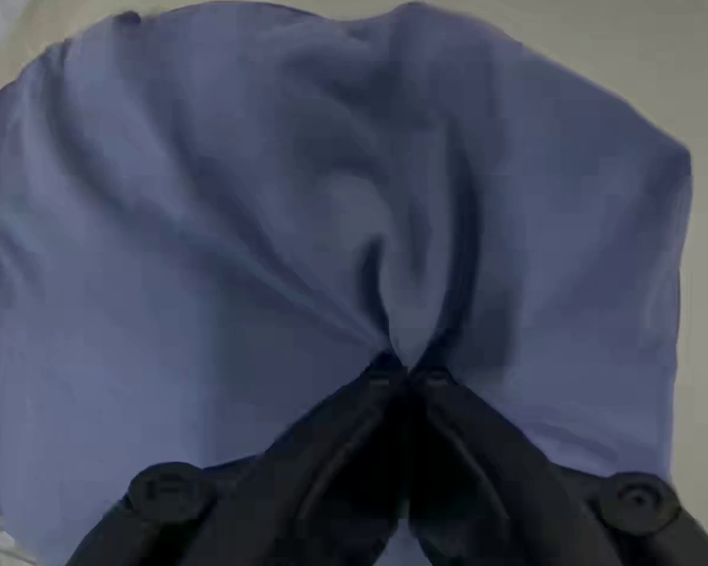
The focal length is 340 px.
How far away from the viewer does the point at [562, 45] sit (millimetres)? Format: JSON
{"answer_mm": 139}

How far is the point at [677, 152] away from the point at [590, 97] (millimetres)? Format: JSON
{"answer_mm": 65}

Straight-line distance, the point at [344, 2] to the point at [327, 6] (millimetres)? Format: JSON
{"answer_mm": 12}

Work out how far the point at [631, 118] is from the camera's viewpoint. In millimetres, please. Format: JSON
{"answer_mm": 126}

